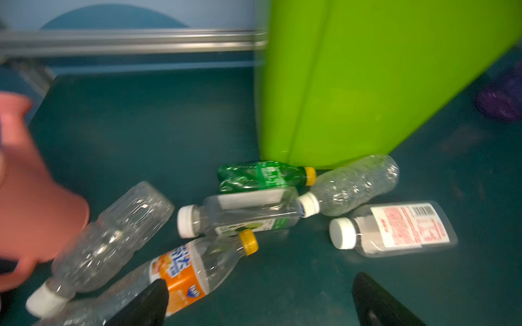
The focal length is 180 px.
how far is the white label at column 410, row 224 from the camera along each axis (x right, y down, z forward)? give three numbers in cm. [20.3, 5.9, 24.1]
